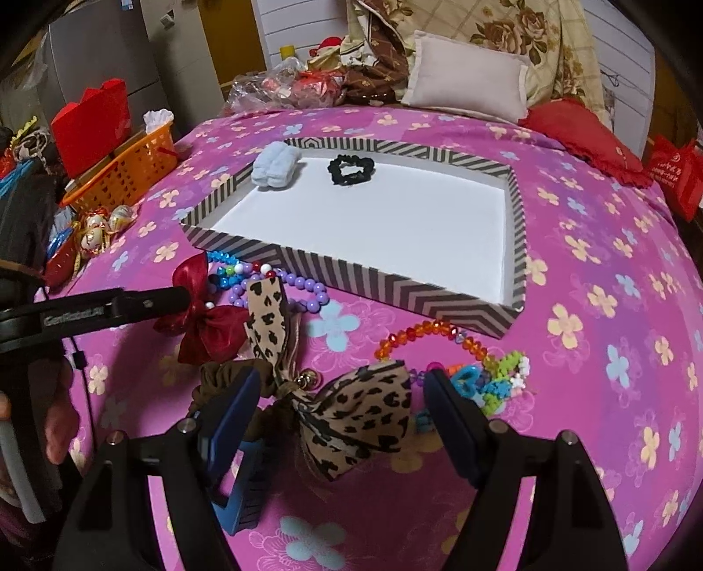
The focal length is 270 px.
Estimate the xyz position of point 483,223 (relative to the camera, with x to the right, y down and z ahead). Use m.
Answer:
(0.147, -0.078, 0.238)

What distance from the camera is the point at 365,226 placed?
0.253 m

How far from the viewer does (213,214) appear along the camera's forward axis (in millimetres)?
290

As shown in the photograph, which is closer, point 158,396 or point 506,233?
point 158,396

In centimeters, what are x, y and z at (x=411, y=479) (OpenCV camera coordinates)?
(4.1, 10.2, 12.4)

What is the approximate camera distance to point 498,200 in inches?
10.23

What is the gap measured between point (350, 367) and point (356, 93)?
0.884m

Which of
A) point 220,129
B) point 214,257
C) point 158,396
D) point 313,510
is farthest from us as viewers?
point 220,129

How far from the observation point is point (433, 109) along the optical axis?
638mm

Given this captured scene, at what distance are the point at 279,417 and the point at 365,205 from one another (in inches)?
8.88

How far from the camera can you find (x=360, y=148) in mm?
325

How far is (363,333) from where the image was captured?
0.187 m

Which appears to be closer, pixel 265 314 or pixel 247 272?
pixel 265 314

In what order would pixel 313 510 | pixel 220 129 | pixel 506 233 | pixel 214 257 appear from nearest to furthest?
pixel 313 510 < pixel 506 233 < pixel 214 257 < pixel 220 129

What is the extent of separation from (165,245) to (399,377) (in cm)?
33.1

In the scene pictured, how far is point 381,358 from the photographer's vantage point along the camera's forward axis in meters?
0.171

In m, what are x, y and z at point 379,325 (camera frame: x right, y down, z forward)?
(0.029, 0.018, 0.189)

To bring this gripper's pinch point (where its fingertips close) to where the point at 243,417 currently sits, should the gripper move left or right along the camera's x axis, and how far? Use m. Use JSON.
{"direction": "left", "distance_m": 0.037}

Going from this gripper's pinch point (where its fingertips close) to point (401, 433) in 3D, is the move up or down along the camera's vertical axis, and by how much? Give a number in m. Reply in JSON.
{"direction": "down", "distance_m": 0.028}

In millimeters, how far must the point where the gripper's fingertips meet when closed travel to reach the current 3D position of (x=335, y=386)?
8

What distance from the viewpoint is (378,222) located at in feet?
0.838

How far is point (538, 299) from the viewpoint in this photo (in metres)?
0.179

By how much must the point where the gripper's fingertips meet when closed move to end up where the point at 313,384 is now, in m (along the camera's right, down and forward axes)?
(-0.017, 0.015, 0.031)

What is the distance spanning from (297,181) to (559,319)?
1.095ft

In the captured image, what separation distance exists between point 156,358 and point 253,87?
966 mm

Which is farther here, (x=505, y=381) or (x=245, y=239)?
(x=245, y=239)

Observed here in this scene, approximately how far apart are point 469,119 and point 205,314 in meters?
0.649
